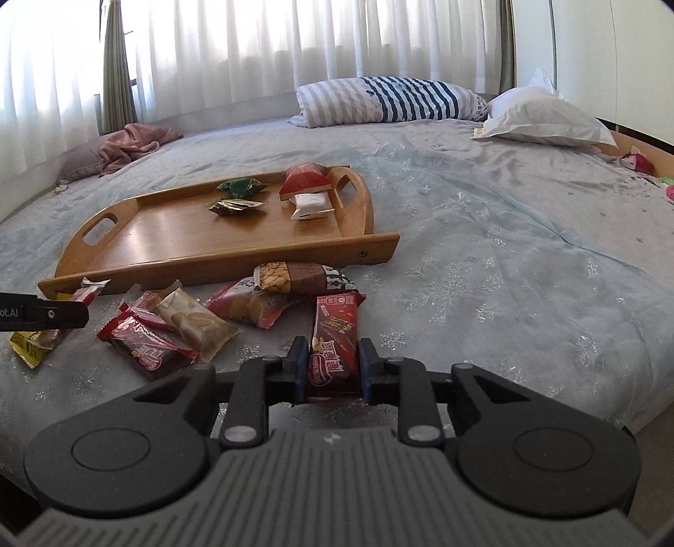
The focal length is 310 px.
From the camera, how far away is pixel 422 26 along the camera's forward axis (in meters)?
1.35

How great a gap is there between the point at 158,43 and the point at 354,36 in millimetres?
1134

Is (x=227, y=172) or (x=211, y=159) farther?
(x=211, y=159)

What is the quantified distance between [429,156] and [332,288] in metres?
0.37

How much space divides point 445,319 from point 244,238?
208 millimetres

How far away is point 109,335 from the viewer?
6.93 inches

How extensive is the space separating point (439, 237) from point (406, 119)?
1117mm

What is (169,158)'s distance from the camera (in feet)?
2.99

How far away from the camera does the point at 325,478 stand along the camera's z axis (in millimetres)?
45

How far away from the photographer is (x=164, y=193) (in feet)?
1.45

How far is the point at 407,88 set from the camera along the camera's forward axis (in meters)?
1.27

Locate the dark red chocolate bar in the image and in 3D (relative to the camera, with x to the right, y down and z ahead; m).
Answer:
(335,341), at (0.000, 0.033, 0.140)

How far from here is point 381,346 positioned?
0.18 m

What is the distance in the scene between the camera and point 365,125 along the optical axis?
1.15m

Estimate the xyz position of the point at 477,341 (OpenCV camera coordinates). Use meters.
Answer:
(0.087, 0.045, 0.173)

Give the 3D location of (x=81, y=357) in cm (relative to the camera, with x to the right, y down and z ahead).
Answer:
(-19.1, 6.8, 17.4)

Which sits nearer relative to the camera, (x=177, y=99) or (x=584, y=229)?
(x=584, y=229)
